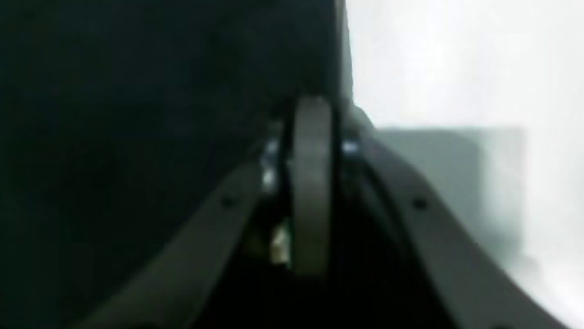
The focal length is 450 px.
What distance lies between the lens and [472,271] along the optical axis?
6.5 cm

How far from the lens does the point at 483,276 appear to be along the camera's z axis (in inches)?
2.53

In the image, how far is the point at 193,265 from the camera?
71 mm

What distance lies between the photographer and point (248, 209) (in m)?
0.084

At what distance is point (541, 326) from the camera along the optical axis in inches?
2.19

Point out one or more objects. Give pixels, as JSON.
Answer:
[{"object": "black cloth", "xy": [67, 122]}]

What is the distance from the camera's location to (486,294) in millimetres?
61
